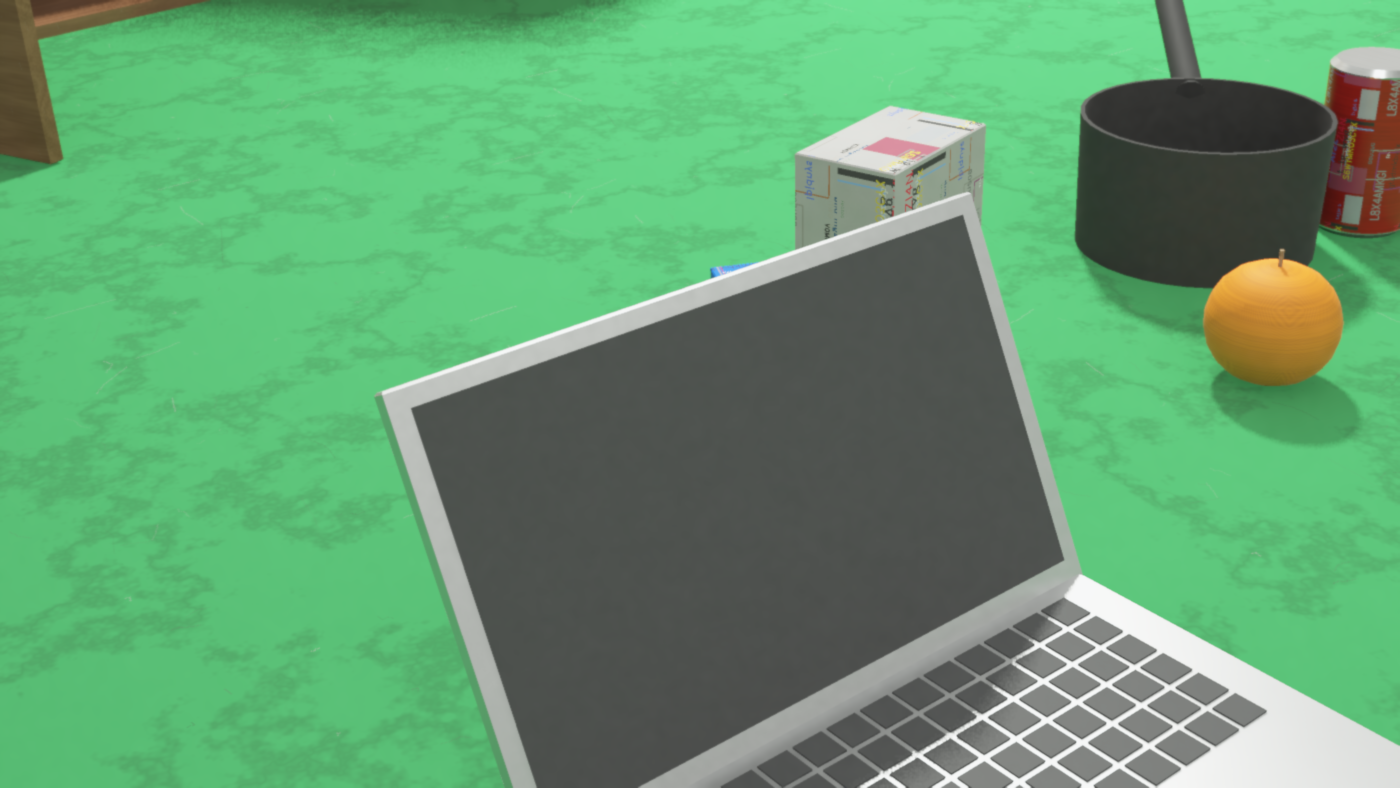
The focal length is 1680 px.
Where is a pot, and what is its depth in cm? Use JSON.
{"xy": [1193, 192], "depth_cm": 109.6}
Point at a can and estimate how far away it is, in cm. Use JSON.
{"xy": [1364, 144], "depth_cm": 116.1}
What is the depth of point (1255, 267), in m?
0.979
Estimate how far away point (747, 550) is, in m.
0.702
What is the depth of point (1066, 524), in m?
0.803
